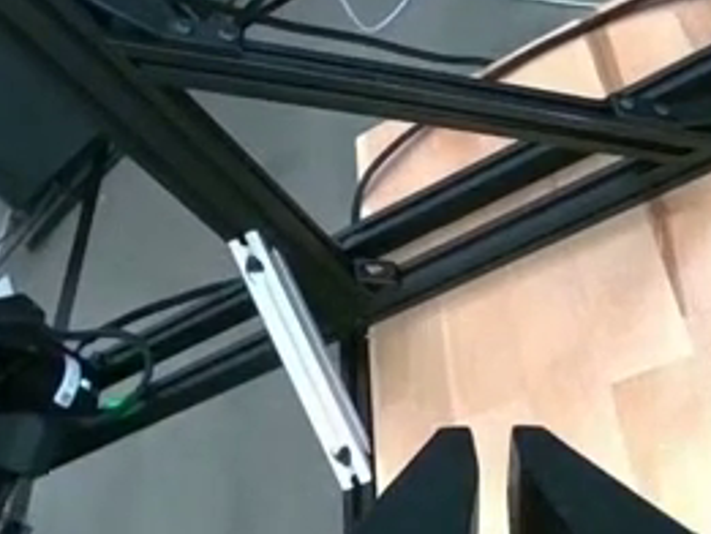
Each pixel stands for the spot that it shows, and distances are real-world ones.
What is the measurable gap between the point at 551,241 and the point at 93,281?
90.32 inches

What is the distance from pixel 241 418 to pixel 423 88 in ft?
5.156

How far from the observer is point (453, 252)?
53.7cm

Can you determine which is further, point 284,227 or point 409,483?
point 284,227

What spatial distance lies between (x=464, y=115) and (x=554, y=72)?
181 millimetres

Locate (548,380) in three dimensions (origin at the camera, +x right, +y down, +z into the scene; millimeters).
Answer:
(103, 60, 460)

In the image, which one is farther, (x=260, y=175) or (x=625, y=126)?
(x=260, y=175)

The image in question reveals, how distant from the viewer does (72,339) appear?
2.230 feet

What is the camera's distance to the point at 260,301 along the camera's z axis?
50.8cm

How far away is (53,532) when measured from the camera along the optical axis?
207.6cm

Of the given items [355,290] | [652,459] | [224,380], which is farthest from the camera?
[224,380]

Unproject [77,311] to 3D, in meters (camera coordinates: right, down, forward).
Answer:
(-0.795, 0.133, 2.594)

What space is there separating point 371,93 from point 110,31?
124 mm

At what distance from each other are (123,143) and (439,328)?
208mm

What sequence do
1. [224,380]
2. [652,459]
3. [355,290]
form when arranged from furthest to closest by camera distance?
[224,380]
[355,290]
[652,459]

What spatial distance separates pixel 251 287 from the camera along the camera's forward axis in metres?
0.510

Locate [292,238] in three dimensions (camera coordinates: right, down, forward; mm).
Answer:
(-35, -16, 512)

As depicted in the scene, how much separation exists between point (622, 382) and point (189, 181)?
246 millimetres

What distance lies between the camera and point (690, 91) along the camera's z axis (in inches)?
19.64

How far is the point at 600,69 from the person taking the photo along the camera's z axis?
579mm

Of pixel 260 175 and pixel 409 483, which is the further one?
pixel 260 175

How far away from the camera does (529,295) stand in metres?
0.502

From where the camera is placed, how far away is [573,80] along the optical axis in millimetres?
586
